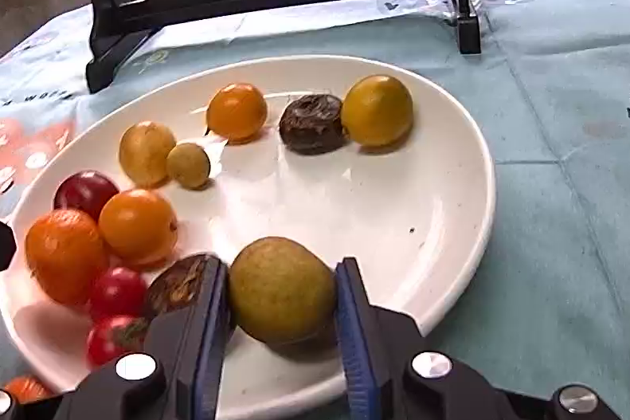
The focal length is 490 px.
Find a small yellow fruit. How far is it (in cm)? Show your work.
Position in the image: (377, 113)
Endpoints: (377, 74), (377, 147)
Apparent size = 147 - 74 = 73 px
Actual size: about 4.0 cm
Distance = focal length * actual size / apparent size = 490 * 4.0 / 73 = 26.8 cm
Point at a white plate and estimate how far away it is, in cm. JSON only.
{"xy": [412, 210], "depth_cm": 23.3}
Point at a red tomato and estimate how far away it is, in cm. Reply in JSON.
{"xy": [116, 292], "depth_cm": 19.5}
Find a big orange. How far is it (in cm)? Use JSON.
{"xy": [63, 242], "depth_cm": 20.5}
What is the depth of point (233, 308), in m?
0.115
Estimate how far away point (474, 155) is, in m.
0.219
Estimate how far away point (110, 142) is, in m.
0.317
